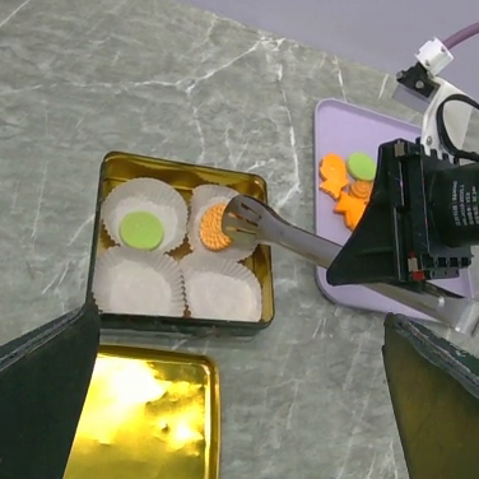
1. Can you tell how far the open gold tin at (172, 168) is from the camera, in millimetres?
Close to 518 millimetres.
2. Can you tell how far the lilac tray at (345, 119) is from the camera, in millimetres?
Close to 700 millimetres.
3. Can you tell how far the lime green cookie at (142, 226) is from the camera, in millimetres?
Close to 502 millimetres.
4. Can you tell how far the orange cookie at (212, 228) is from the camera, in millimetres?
Close to 526 millimetres.
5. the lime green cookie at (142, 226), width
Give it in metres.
Best guess: 0.044 metres.
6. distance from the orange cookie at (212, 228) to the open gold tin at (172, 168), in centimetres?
It's about 7.4 centimetres.
